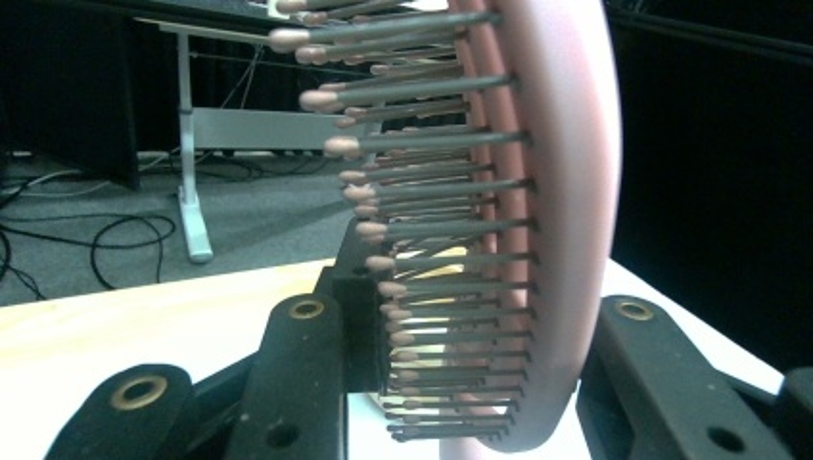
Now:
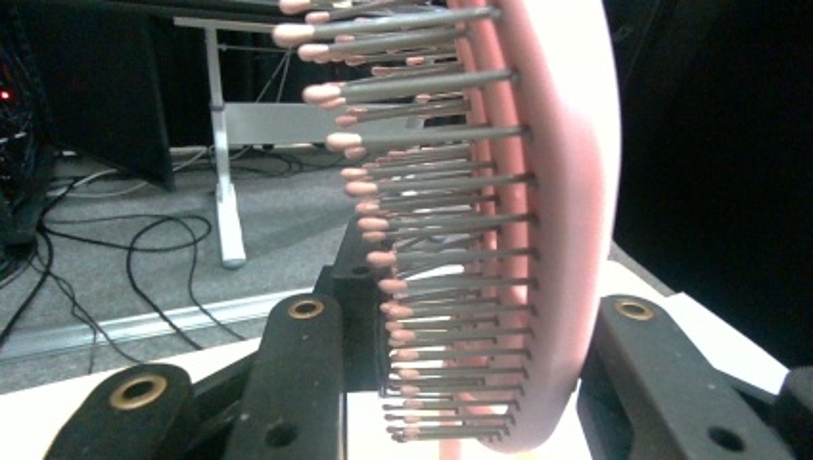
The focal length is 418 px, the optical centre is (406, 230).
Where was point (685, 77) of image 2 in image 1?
hidden
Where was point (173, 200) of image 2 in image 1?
[134, 201]
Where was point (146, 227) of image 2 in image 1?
[108, 225]
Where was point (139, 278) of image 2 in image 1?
[104, 272]
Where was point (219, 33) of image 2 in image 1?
[190, 39]
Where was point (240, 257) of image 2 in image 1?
[207, 254]
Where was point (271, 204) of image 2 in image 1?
[234, 206]
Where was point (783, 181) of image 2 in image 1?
[673, 180]
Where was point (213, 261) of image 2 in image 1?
[180, 257]
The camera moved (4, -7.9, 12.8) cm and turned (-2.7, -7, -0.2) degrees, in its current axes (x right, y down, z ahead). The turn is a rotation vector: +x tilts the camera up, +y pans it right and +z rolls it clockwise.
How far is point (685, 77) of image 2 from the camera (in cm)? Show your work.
In image 1: hidden, so can't triangulate
Depth by eye ~ 109.6 cm
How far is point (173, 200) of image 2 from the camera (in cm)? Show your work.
In image 1: (134, 201)
Lens distortion: small
Corrected for the turn = (134, 201) rotated by (2.7, 7, 0.2) degrees = (201, 183)
Shift in x = 201 - 173 = 28 px
Pixels from centre = 201 - 406 = -205 px
Depth = (focal length * move right - pixels from centre * move ahead) / shift = (418 * 4 - (-205) * 12.8) / 28 = (1672 - (-2624)) / 28 = 4296 / 28 = 153.4 cm
